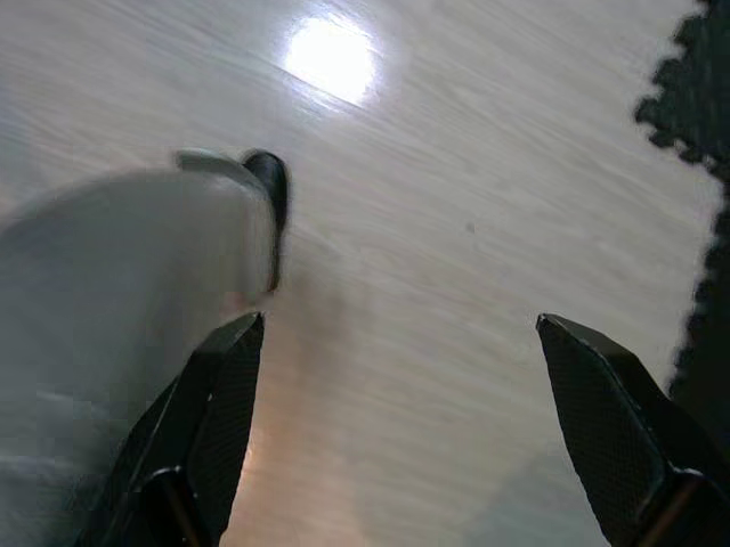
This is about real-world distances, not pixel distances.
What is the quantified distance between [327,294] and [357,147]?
0.200m

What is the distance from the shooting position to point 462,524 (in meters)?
0.781

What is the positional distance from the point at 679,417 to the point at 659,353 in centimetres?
74.8

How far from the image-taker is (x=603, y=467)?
0.083 m

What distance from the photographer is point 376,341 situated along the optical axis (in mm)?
652

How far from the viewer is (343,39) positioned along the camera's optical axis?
56.5 cm

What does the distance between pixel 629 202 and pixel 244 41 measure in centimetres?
55.9

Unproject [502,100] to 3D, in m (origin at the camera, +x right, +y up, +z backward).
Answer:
(0.182, 0.219, -0.604)

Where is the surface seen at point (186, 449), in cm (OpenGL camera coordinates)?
(-2.6, -2.7, -6.9)

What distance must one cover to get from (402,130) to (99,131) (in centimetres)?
37.5

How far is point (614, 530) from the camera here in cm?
8.0

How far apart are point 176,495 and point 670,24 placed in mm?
787

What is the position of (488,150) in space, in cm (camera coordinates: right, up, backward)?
(16.7, 15.6, -61.6)

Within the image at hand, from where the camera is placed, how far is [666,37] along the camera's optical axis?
0.614 metres

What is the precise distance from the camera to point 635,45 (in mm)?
614

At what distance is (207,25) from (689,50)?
631mm

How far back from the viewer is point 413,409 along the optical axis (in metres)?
0.686

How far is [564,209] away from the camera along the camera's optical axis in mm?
642
